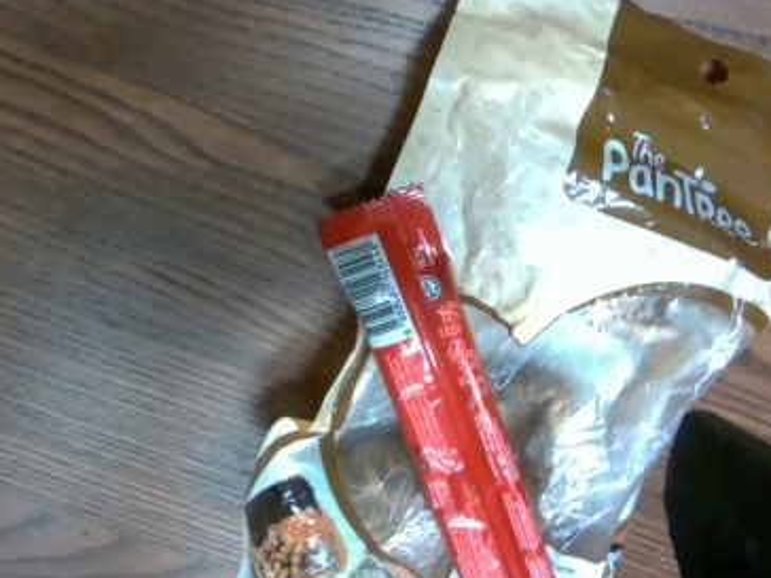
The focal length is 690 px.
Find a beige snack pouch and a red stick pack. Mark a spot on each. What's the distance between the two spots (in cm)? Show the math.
Beige snack pouch: at (661, 187), depth ≈ 19.3 cm
Red stick pack: at (380, 238), depth ≈ 20.1 cm
Offset across the image ≈ 8.0 cm
Depth offset = 20.1 − 19.3 = 0.8 cm
Straight-line distance = √(offset across the image² + depth offset²) = √(8.0² + 0.8²) = 8.0 cm
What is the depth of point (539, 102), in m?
0.193
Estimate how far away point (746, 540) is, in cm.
7.3
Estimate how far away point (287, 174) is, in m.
0.216
